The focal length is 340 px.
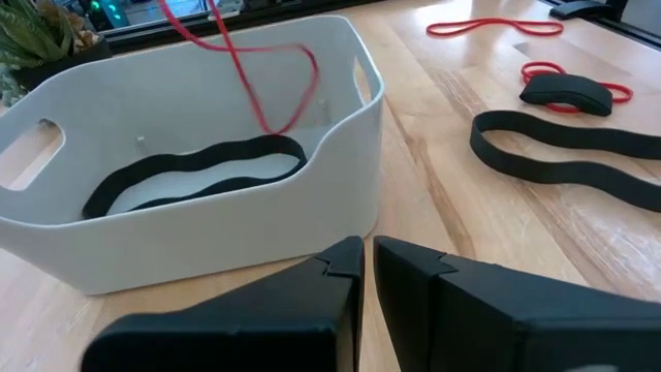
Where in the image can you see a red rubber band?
(253, 88)

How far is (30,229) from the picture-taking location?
0.442ft

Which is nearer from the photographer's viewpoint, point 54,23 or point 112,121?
point 112,121

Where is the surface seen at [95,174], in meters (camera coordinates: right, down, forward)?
(-0.162, -0.011, 0.226)

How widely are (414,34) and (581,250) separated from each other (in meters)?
0.32

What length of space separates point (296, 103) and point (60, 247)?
6.68 inches

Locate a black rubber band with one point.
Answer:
(196, 177)

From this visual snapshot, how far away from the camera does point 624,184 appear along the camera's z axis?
0.17m

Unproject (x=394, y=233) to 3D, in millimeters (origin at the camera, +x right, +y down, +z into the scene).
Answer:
(33, 23, 182)

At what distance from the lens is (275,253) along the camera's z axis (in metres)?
0.17

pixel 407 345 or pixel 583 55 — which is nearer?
pixel 407 345

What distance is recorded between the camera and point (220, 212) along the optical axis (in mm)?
143

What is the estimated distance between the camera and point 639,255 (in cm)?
15.0

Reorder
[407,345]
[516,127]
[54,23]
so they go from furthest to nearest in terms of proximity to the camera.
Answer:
[54,23] → [516,127] → [407,345]

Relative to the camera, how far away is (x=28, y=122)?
0.624 feet

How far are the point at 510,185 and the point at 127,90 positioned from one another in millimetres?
260

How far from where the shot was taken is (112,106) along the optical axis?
235 millimetres

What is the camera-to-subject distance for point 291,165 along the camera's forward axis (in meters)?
0.23

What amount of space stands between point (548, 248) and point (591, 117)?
4.94 inches
